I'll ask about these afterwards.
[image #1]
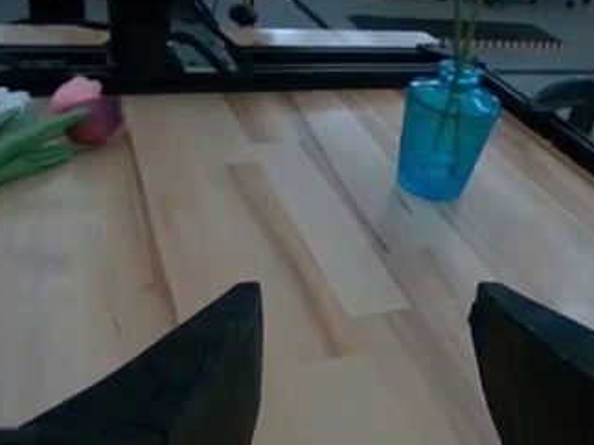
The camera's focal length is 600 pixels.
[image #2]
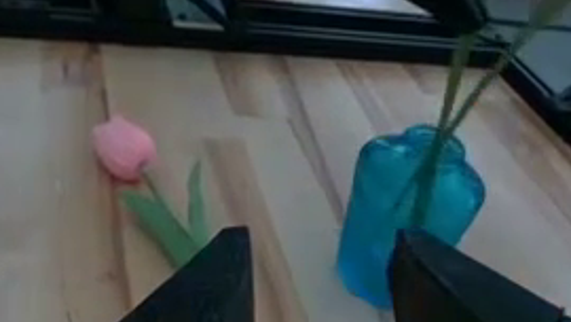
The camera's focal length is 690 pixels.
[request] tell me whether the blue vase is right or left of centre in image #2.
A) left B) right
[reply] B)
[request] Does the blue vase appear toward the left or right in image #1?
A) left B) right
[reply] B)
